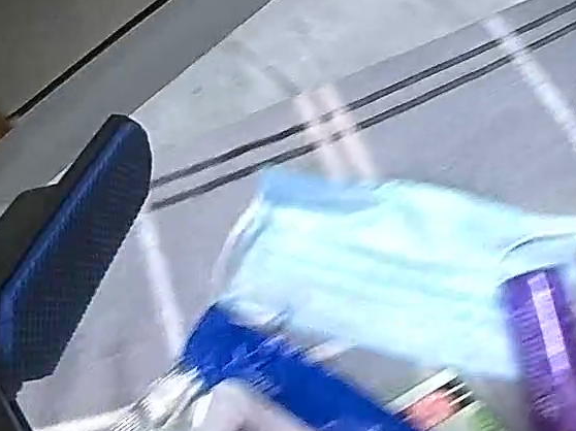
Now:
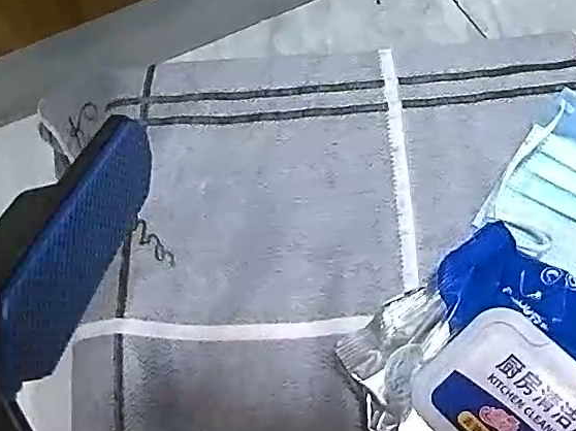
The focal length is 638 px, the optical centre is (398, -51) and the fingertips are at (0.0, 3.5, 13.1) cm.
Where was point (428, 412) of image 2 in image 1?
out of view
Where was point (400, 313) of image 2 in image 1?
[158, 395]
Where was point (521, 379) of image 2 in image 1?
out of view
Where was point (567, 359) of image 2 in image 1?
[290, 420]
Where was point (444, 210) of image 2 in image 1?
[199, 294]
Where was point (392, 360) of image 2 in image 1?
out of view
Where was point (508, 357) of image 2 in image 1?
[242, 423]
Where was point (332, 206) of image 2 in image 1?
[109, 310]
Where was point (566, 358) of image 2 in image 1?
[289, 419]
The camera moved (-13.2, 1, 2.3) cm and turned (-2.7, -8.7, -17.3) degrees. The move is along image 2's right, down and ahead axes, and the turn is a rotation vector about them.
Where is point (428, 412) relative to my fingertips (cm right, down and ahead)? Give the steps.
In image 1: out of view, so can't triangulate
Estimated depth ≈ 20.6 cm
Right of the camera ≈ 1.2 cm
Down from the camera ≈ 18.6 cm
Offset = (right, down, depth) - fingertips = (1.2, 18.6, 20.6) - (0.0, 3.5, 13.1) = (1.2, 15.1, 7.5) cm
Between the fingers? no
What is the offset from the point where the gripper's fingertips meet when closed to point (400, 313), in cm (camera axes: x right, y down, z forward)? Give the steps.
In image 1: (158, 395)
Lens distortion: too large to triangulate
Estimated depth ≈ 23.4 cm
Right of the camera ≈ 0.1 cm
Down from the camera ≈ 15.2 cm
Offset = (right, down, depth) - fingertips = (0.1, 15.2, 23.4) - (0.0, 3.5, 13.1) = (0.1, 11.7, 10.3) cm
Between the fingers? no
